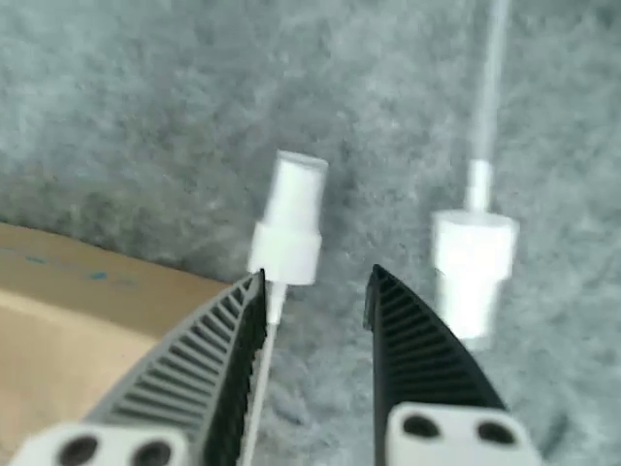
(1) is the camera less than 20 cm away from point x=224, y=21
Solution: Yes
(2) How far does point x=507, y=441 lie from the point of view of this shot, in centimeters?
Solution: The camera is 7.5 cm from point x=507, y=441.
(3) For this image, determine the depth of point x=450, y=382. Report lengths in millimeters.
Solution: I'd estimate 90 mm.
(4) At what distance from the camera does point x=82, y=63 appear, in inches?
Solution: Somewhere near 6.1 in.
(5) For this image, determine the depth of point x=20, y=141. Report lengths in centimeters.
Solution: It's about 16.5 cm away.
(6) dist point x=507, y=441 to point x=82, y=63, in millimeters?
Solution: I get 167 mm.
